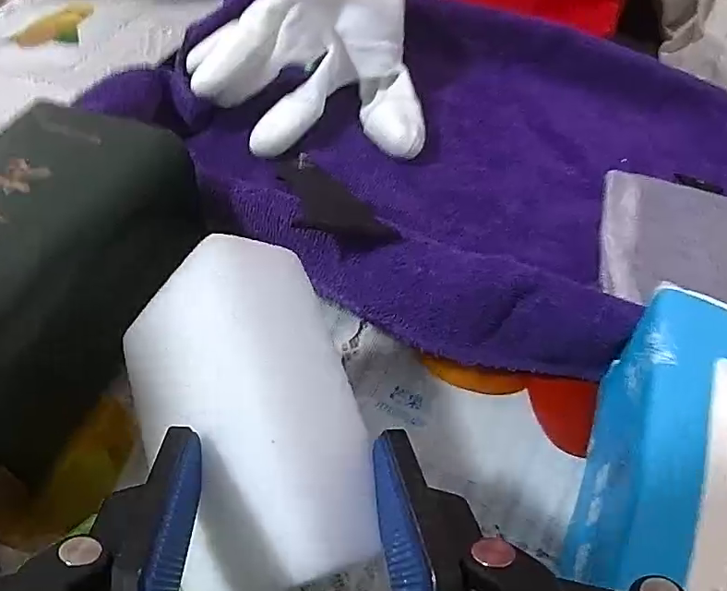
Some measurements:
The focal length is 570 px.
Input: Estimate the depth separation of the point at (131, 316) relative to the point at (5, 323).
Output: ~52 mm
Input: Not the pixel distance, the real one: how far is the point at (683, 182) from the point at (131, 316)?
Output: ~272 mm
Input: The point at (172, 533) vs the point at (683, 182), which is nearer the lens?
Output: the point at (172, 533)
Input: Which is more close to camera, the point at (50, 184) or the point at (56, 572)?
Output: the point at (56, 572)
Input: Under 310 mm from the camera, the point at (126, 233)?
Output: yes
